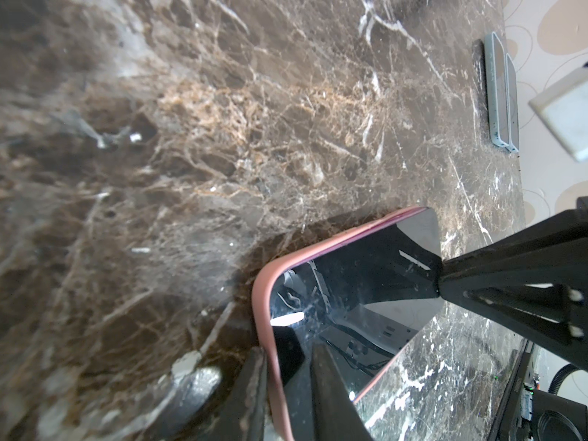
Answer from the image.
<question>Point [438, 217] — depth, in metres? A rough figure will do. Reply in plain English.</question>
<answer>0.23 m or so.</answer>
<question>Point [313, 252] — depth, in metres? A rough figure will do. Reply in plain English.</question>
<answer>0.11 m or so.</answer>
<question>Point [238, 100] — depth, in metres? A rough figure will do. Reply in plain English.</question>
<answer>0.10 m or so.</answer>
<question>Point [413, 81] — depth, in metres? A rough figure will do. Reply in plain English.</question>
<answer>0.21 m or so.</answer>
